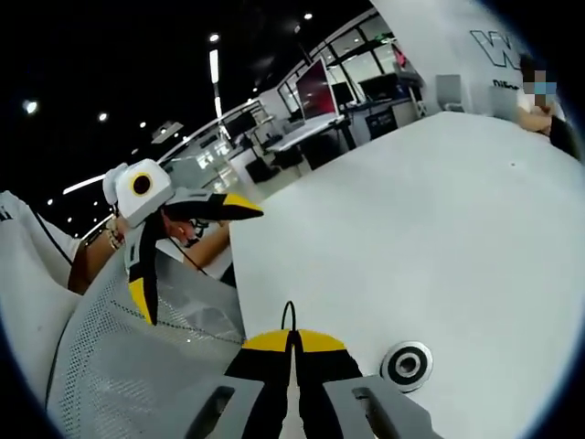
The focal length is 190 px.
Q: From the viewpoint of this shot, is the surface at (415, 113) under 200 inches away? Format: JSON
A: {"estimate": true}
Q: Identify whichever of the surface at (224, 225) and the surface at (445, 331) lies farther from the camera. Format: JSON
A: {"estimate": "surface at (224, 225)"}
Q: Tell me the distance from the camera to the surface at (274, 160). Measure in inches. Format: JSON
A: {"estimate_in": 149.4}
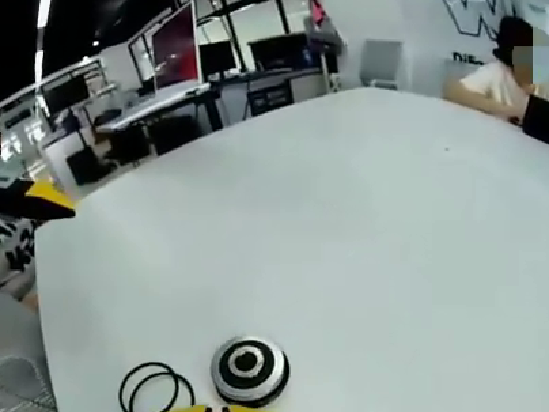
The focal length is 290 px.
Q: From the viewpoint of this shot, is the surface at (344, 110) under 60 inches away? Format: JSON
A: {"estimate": true}
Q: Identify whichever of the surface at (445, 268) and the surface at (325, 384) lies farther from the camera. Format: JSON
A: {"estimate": "surface at (445, 268)"}
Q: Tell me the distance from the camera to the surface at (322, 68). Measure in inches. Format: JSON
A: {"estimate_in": 91.1}
